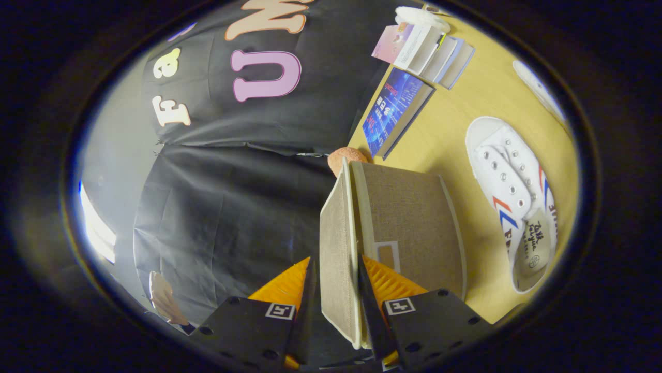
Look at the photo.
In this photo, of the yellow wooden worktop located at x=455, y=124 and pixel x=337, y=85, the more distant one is pixel x=337, y=85.
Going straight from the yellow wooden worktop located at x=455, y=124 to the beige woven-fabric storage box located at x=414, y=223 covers nine inches.
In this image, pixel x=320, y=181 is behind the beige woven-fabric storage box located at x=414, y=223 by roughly twenty-seven inches.
